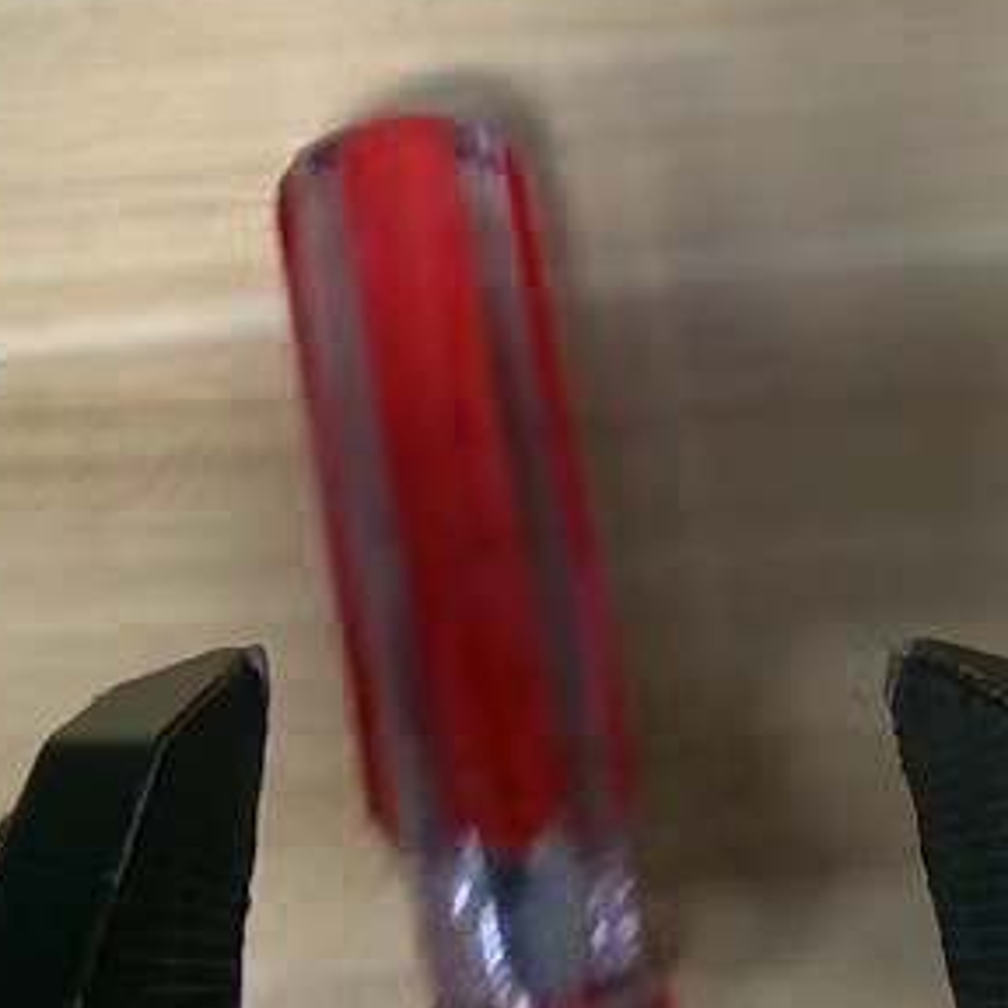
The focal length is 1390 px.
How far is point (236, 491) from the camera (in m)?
0.13
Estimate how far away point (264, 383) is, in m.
0.13
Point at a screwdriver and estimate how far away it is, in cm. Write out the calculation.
Position in the image: (449, 607)
Edge pixels: (364, 782), (627, 740)
Size in pixels = sqrt((627 - 364)**2 + (782 - 740)**2) = 266 px
Real size ~ 2.2 cm
Depth = focal length * real size / size in pixels = 1390 * 2.2 / 266 = 11.5 cm
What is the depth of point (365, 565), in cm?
11.7
